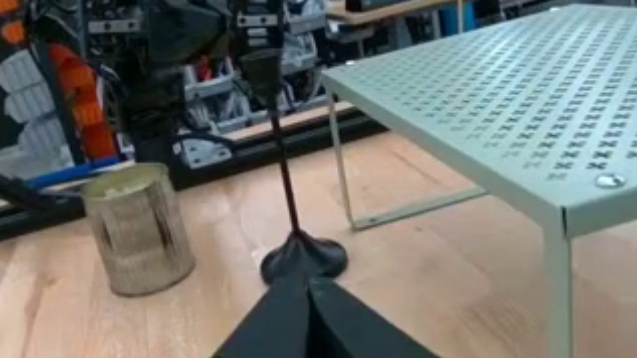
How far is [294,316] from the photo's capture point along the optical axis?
0.289 ft

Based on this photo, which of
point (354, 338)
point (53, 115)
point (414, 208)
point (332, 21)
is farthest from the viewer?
point (53, 115)

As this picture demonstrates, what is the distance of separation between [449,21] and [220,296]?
261.2 centimetres

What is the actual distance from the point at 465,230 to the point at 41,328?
0.345 m

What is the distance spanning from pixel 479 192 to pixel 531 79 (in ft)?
0.713

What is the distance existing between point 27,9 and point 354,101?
22.87 inches

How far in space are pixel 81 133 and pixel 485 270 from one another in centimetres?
246.5

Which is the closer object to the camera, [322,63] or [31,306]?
[31,306]

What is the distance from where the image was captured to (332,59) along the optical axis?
251.8cm

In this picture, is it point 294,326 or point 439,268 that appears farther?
point 439,268

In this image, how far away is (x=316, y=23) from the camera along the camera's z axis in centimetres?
238.3

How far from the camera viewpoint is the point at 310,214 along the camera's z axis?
24.01 inches

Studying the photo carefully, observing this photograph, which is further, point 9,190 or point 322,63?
point 322,63

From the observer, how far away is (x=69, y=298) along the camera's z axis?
541 millimetres

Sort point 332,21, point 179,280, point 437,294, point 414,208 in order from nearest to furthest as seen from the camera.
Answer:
1. point 437,294
2. point 179,280
3. point 414,208
4. point 332,21

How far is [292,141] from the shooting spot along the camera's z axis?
776mm

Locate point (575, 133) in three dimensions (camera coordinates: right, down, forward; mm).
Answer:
(106, -19, 287)

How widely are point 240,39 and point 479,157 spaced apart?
0.942ft

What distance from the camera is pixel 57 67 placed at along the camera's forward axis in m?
2.558

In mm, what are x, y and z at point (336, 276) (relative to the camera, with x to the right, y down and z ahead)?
(12, 73, 492)

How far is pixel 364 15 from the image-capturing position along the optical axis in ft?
7.640

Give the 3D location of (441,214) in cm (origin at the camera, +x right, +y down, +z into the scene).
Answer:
(9.9, 3.0, 55.8)

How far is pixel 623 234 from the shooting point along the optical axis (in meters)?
0.475
